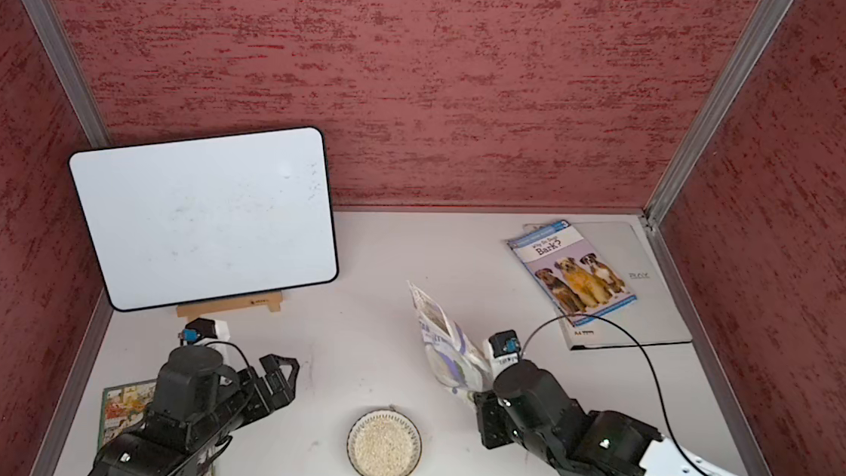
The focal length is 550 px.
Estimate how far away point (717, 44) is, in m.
0.971
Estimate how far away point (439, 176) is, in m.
1.201
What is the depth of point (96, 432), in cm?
90.3
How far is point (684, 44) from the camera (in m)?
0.968
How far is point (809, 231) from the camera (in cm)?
84.1
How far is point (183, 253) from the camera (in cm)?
96.9
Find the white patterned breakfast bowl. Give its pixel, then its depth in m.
(385, 446), 0.839 m
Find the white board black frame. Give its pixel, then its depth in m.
(174, 222), 0.946 m
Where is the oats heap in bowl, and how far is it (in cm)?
(384, 446), 83.9 cm
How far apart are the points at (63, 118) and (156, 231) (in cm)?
29.2
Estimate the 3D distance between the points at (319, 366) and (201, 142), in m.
0.436
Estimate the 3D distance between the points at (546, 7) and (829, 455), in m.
0.808
